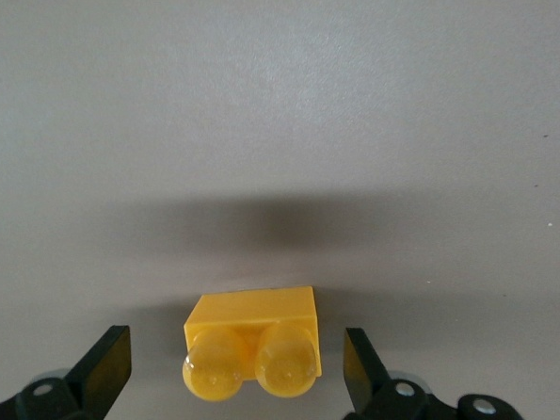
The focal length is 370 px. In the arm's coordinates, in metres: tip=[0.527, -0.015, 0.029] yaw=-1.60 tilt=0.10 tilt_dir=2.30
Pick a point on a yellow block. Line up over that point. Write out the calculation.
Yellow block: at (252, 340)
Going straight down, the gripper lands at: (240, 328)
Offset right in the picture: about 0.006 m
Offset up in the picture: about -0.006 m
Picture right, in the arm's axes = (cos(yaw), sin(yaw)) = (cos(-1.60), sin(-1.60)) = (-0.029, -1.000)
Picture up, in the arm's axes = (-sin(yaw), cos(yaw)) = (1.000, -0.029)
Move = offset right * picture right + offset up * picture up = 0.006 * (-0.029, -1.000) + (-0.006) * (1.000, -0.029) = (-0.006, -0.006) m
Goal = tip + move = (0.527, -0.015) + (-0.006, -0.006) = (0.521, -0.021) m
Length of the move = sqrt((-0.006)^2 + (-0.006)^2) = 0.008 m
Lined up before moving (within 0.02 m)? 0.008 < 0.02, so yes
